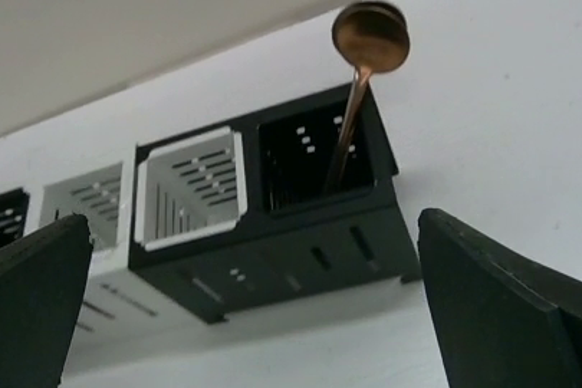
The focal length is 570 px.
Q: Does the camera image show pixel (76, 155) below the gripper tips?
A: no
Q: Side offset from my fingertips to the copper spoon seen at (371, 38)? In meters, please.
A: right by 0.069 m
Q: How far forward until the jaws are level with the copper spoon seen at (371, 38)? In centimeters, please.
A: 20.4 cm
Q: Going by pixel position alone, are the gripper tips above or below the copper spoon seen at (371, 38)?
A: below
